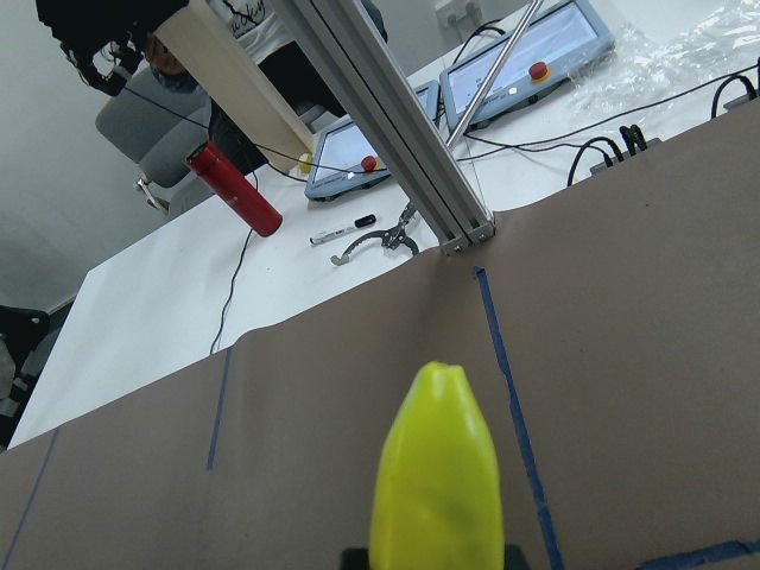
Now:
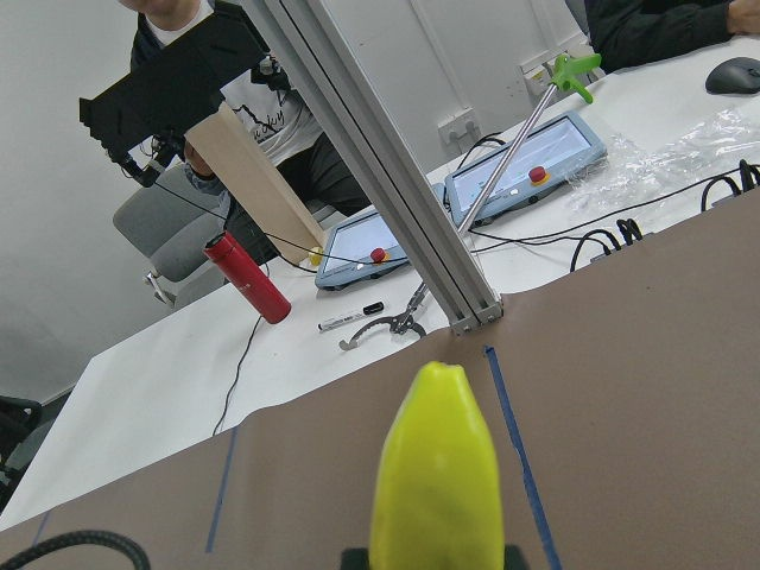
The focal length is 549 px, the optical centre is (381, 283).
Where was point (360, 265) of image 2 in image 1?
[350, 174]
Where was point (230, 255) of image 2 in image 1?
[215, 167]
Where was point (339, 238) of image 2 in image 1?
[328, 143]
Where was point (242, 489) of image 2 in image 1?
[239, 409]
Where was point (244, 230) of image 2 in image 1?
[228, 137]
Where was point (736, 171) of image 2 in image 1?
[754, 68]
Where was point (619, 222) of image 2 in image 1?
[622, 129]
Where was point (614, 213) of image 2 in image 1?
[618, 115]
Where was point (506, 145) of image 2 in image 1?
[506, 35]
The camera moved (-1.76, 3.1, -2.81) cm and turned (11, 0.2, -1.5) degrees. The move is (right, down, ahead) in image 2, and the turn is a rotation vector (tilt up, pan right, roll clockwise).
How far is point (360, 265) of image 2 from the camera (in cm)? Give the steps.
Same point in image 1: (350, 174)
Lens distortion: small
Without the rotation = (350, 174) rotated by (-11, -0.2, 1.5) degrees = (350, 280)
Disparity in y = 280 − 265 = 15 px
Pixels from centre = 280 − 283 = -3 px
Depth = (focal length × move down − pixels from centre × move ahead) ÷ disparity = (549 × 3.1 − (-3) × (-2.81)) ÷ 15 = (1701.9 − 8.43) ÷ 15 = 1693.47 ÷ 15 = 112.9 cm
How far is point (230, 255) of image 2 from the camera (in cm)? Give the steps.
Same point in image 1: (215, 167)
Lens distortion: small
Without the rotation = (215, 167) rotated by (-11, -0.2, 1.5) degrees = (218, 270)
Disparity in y = 270 − 255 = 15 px
Pixels from centre = 270 − 283 = -13 px
Depth = (focal length × move down − pixels from centre × move ahead) ÷ disparity = (549 × 3.1 − (-13) × (-2.81)) ÷ 15 = (1701.9 − 36.53) ÷ 15 = 1665.37 ÷ 15 = 111.0 cm
